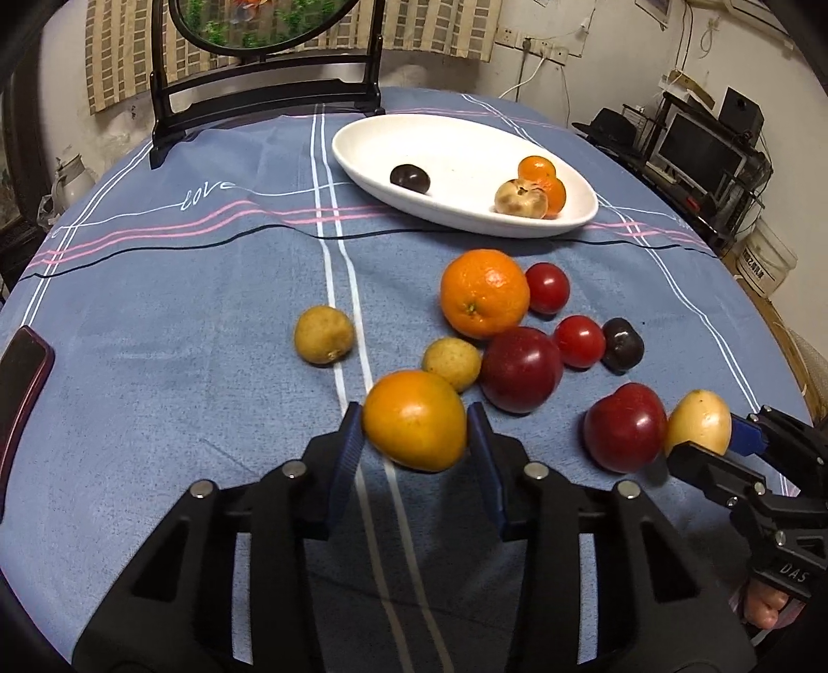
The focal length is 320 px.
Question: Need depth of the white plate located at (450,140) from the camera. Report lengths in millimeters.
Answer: It's 333 mm away.

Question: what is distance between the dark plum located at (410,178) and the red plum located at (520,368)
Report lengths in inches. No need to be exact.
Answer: Close to 6 in.

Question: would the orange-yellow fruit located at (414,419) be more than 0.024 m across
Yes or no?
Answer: yes

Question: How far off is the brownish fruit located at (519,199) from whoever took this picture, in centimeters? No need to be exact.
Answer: It's about 21 cm away.

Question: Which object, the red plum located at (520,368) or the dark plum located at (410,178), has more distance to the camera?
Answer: The dark plum is deeper.

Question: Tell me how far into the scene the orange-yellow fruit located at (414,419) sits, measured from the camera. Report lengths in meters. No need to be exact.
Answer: I'd say 0.10 m.

